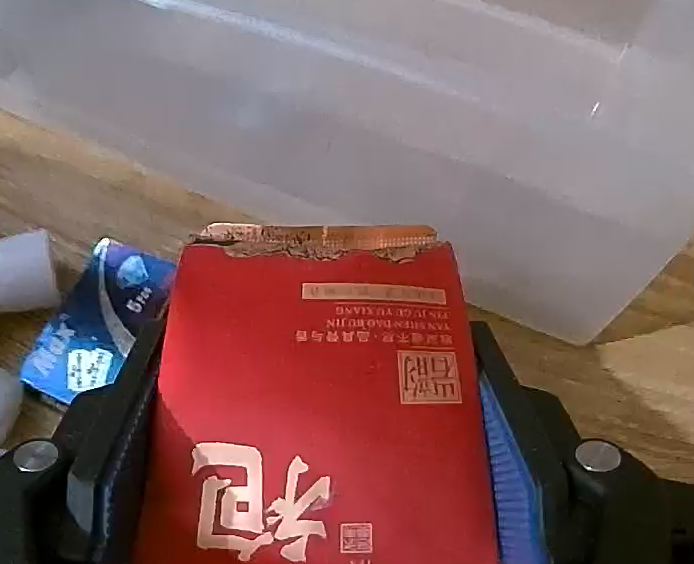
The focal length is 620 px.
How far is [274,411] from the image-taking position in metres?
0.10

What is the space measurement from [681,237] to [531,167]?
35 millimetres

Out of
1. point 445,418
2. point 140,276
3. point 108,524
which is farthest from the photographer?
point 140,276

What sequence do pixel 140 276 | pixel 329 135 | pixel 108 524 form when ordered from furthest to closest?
1. pixel 140 276
2. pixel 329 135
3. pixel 108 524

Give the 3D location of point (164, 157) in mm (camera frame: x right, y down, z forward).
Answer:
(-53, -36, 172)

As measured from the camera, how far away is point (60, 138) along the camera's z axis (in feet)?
0.62

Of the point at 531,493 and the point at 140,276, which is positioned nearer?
the point at 531,493

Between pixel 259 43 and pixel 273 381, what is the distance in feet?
0.22

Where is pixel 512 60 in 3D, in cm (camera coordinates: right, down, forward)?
(6.7, -8.6, 22.6)

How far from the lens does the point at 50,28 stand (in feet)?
0.46

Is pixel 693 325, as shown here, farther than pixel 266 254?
Yes

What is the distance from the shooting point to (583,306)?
0.483ft

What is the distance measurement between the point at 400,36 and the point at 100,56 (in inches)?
5.04

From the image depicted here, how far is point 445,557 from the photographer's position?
8.1 centimetres

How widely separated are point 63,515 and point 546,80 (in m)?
0.22

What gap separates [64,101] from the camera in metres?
0.17

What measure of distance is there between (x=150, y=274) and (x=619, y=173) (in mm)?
117

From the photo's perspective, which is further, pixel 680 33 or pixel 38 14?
pixel 680 33

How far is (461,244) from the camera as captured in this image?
147 millimetres

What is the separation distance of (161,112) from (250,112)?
3.2 cm

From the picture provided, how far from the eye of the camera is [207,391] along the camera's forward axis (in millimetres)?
97

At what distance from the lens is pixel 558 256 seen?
13.5 cm

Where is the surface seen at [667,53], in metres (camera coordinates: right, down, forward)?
(0.108, -0.072, 0.175)
